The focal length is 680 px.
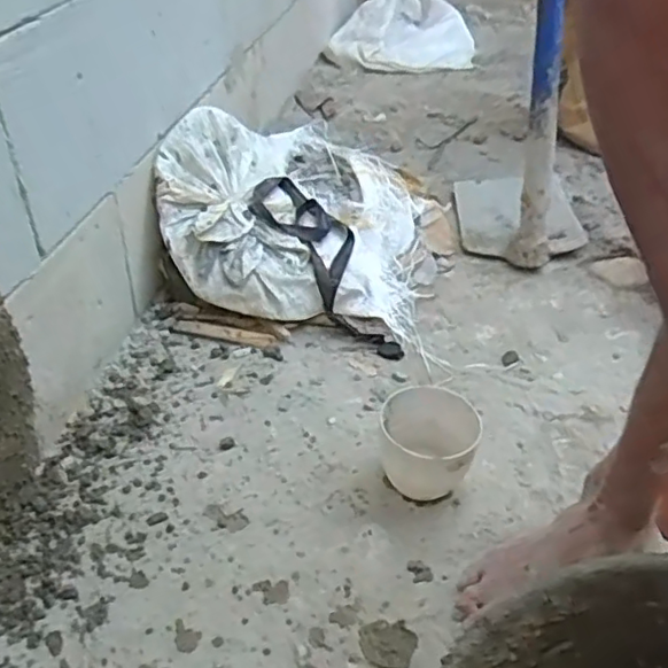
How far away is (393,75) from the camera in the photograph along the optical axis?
183.7 cm

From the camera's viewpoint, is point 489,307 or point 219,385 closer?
point 219,385

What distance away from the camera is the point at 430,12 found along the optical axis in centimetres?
215.4

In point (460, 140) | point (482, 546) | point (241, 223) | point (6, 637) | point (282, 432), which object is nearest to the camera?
point (6, 637)

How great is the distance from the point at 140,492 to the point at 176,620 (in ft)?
0.506

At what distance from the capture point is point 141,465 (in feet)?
2.376

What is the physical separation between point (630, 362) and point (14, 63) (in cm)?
76.6

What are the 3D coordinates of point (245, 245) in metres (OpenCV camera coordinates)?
(-0.120, -0.117, 0.887)

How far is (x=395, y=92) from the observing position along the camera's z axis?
1711mm

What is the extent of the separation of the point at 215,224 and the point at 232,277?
2.87 inches

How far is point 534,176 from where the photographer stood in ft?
3.190

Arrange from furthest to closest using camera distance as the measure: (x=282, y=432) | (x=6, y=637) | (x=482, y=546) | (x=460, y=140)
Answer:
(x=460, y=140) → (x=282, y=432) → (x=482, y=546) → (x=6, y=637)

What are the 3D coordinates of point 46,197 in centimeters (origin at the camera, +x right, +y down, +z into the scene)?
(-29.0, -13.7, 66.4)

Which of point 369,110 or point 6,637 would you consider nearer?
point 6,637

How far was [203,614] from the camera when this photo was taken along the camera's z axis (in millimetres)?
591

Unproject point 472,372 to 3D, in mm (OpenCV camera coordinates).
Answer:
(166, 48, 847)

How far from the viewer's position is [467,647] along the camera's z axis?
1.466 feet

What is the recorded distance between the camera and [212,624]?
1.915 ft

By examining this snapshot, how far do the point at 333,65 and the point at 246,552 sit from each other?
1.547 metres

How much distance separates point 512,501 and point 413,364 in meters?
0.228

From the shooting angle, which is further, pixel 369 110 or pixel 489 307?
pixel 369 110

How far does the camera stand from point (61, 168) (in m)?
0.687

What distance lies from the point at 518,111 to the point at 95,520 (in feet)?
4.404
